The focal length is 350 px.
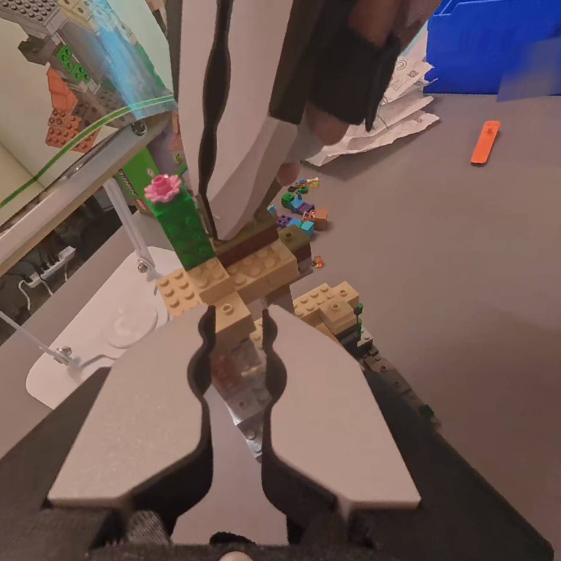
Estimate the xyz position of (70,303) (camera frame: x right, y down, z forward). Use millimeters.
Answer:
(-266, 33, 415)

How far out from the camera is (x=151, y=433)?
0.068 m

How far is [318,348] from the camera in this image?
102 millimetres

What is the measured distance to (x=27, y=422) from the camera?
1.016 ft

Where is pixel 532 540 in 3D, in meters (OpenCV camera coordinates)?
(0.154, 0.162, 0.209)

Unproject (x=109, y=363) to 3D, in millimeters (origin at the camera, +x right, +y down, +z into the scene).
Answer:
(-180, 90, 340)

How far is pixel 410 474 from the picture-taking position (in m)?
0.066

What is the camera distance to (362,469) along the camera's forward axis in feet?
0.215

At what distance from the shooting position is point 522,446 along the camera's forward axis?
0.814 feet

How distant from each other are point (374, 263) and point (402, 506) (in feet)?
1.098

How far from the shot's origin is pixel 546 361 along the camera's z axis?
0.944 feet

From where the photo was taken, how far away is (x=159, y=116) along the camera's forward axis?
310mm

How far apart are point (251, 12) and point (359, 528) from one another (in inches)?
5.76

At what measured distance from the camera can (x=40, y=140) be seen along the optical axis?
221 millimetres
